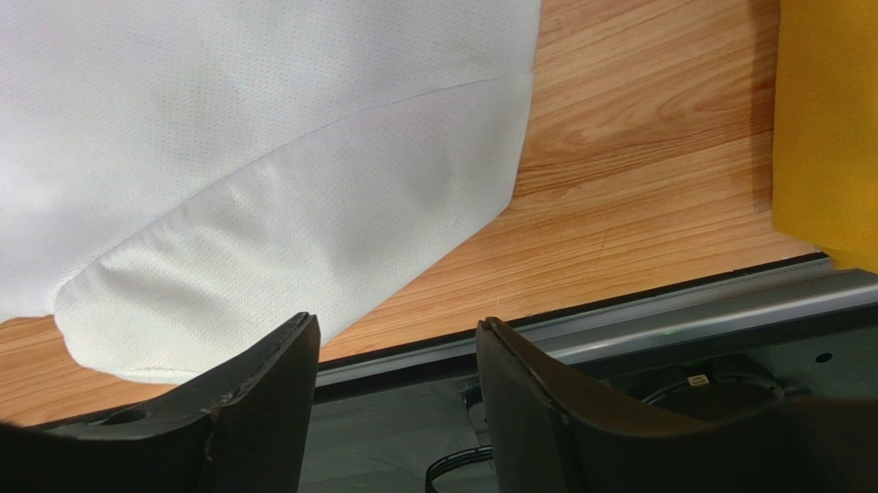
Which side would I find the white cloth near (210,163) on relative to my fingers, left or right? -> left
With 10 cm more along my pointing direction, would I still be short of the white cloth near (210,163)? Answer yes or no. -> no
